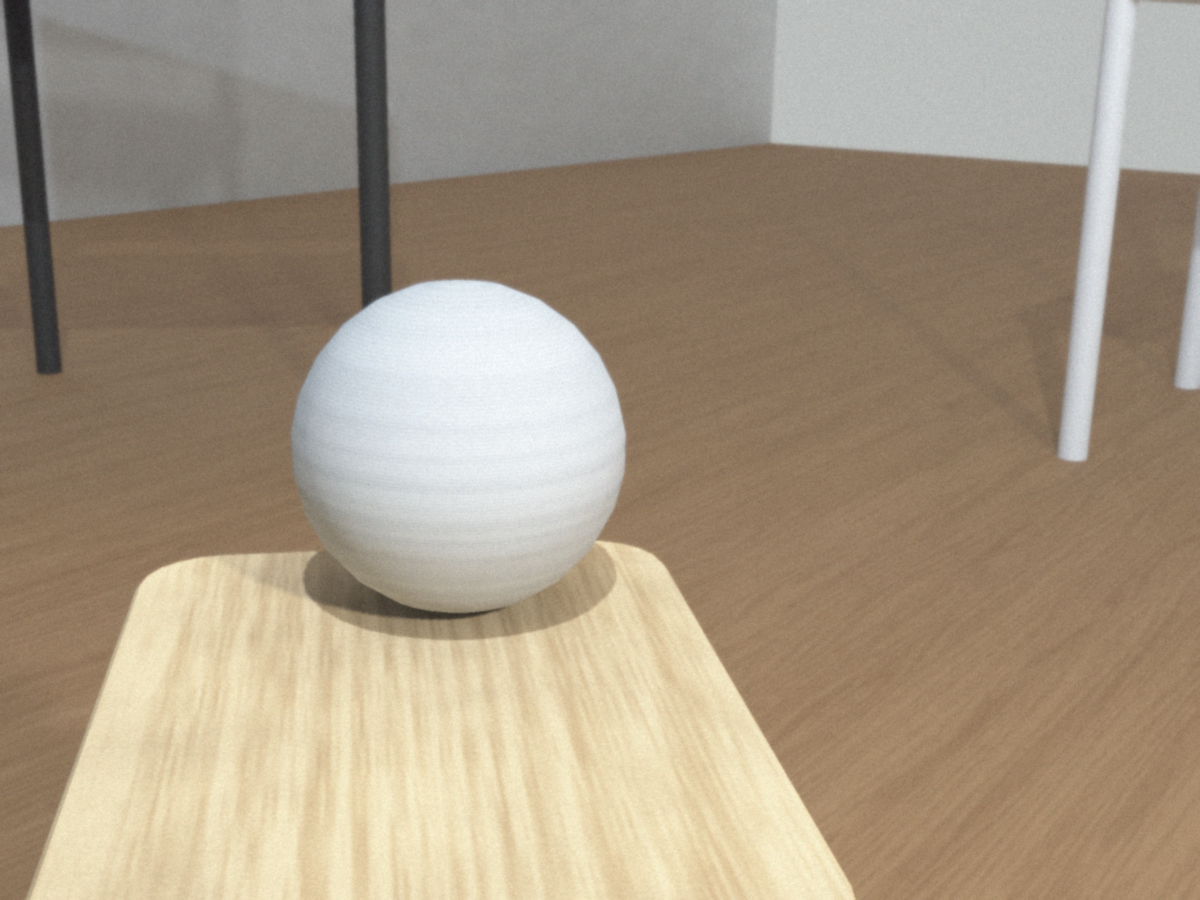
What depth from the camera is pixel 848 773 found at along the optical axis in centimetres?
83.8

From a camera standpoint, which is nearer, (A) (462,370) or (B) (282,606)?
(A) (462,370)

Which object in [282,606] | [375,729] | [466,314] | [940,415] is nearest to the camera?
[375,729]

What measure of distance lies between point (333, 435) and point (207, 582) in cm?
6.3

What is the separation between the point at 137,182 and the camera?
3.083 m

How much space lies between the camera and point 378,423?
26.9cm

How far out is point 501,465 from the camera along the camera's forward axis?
0.268 metres

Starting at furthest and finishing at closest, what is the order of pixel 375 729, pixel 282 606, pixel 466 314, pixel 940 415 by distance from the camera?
pixel 940 415 → pixel 282 606 → pixel 466 314 → pixel 375 729

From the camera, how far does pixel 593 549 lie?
34.0 centimetres

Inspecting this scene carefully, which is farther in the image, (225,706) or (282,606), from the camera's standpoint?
(282,606)

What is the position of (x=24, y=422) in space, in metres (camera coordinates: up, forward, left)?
(0.028, 1.515, 0.586)

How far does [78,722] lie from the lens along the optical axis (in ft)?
2.895

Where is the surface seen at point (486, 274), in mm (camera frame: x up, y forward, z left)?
(286, 2421, 185)

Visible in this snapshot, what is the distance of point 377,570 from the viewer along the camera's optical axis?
280mm

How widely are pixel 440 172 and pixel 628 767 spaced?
366.6 cm

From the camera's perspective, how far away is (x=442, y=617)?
0.300 meters

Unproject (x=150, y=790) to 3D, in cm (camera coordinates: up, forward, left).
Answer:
(-5.3, 23.2, 7.0)

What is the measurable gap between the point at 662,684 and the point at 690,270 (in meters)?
2.252

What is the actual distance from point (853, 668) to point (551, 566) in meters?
0.721

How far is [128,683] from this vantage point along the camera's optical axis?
0.269m

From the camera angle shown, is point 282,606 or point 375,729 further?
point 282,606

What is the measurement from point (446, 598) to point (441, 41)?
3.613 metres
